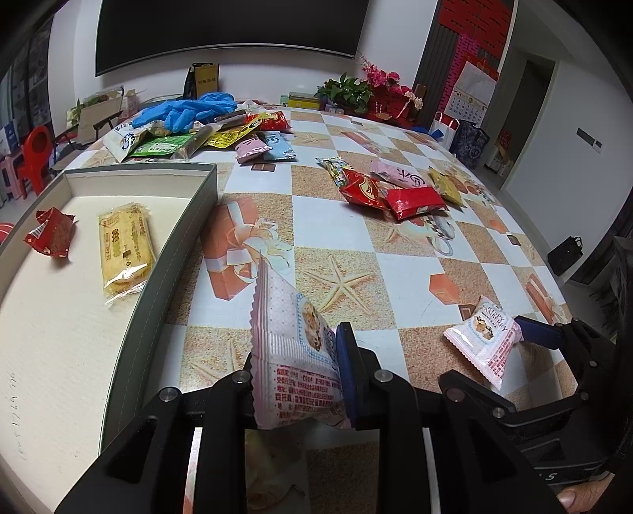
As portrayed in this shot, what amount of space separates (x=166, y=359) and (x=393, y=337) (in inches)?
5.11

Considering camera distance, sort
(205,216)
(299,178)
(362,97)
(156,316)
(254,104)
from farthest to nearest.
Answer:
(362,97), (254,104), (299,178), (205,216), (156,316)

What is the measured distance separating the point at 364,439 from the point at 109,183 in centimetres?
28.9

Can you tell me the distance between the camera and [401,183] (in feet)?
0.838

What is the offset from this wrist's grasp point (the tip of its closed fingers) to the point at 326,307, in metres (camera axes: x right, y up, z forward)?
(0.010, 0.013, 0.013)

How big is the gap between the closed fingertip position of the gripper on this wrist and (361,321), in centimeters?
3.3

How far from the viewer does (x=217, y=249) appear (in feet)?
0.516

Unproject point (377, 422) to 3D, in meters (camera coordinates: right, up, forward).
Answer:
(0.021, -0.049, 0.065)

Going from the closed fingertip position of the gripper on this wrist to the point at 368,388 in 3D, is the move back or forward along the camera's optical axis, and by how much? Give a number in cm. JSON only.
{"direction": "back", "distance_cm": 5.5}

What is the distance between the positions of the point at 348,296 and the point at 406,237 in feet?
0.303

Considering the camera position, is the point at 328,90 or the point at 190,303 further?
the point at 328,90

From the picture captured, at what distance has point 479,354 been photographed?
4.71 inches

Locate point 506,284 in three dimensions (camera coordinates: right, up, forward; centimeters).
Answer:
(20.3, -1.5, 19.1)

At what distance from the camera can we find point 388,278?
0.167m

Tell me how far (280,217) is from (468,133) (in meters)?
1.715

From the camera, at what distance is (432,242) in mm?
205

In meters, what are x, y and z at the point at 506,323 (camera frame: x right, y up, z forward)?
(0.141, -0.039, 0.130)

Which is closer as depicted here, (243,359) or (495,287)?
(243,359)

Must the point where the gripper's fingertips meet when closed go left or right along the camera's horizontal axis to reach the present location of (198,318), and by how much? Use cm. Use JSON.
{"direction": "left", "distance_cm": 6.3}

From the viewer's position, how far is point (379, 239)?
19.3cm

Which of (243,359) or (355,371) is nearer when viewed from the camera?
(355,371)

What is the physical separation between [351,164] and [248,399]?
0.281 meters

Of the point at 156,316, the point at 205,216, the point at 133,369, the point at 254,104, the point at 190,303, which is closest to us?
the point at 133,369

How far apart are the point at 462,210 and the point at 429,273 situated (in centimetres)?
15.9

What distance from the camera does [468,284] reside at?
18.0 centimetres

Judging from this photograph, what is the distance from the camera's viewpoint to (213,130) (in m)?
0.261

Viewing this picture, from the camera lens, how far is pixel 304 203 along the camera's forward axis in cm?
20.7
